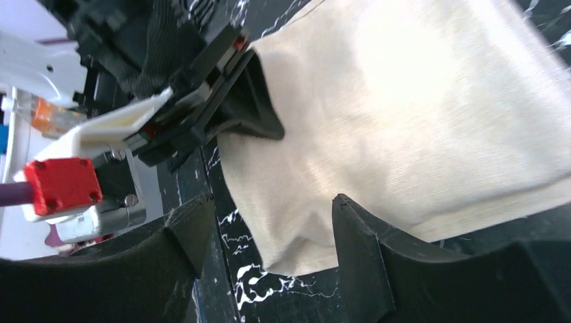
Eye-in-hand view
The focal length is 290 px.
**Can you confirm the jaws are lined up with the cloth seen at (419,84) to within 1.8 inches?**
no

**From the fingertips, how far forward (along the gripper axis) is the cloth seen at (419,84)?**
3.9 inches or so.

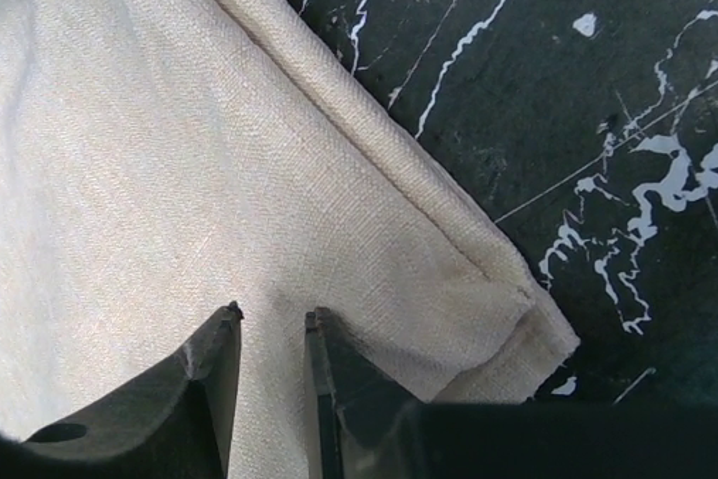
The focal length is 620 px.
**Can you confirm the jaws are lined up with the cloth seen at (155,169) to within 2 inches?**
yes

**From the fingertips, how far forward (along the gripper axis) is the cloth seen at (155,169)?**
2.2 inches or so.

